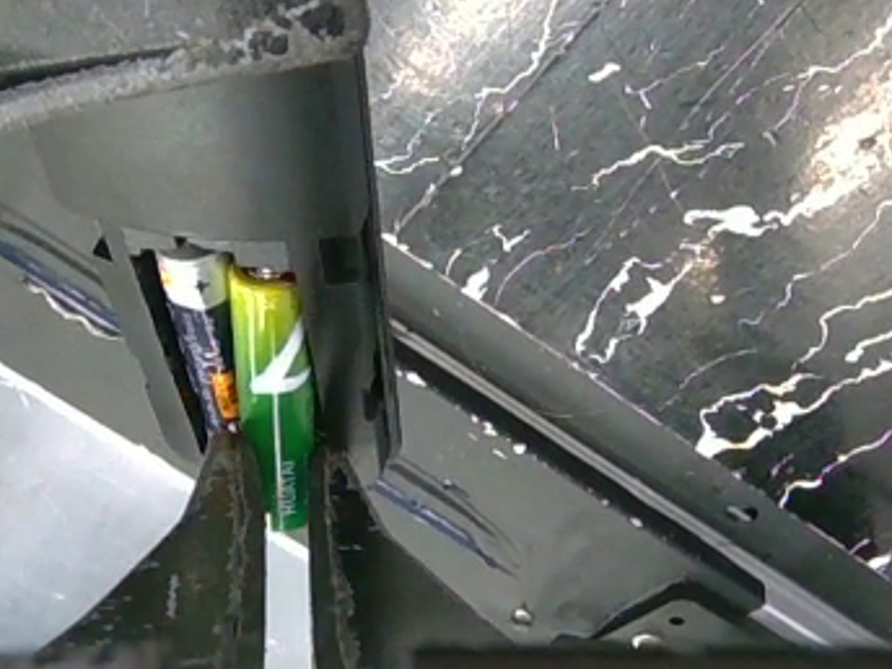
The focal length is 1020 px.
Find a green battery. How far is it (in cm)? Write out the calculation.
Location: (268, 328)
Opposite edges: (239, 401), (314, 394)
Size in pixels = sqrt((314 - 239)^2 + (401 - 394)^2) = 75 px
Actual size ≈ 1.0 cm
Depth = focal length * actual size / size in pixels = 1020 * 1.0 / 75 = 13.6 cm
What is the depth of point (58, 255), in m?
0.39
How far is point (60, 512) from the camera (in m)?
0.50
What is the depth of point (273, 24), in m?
0.09
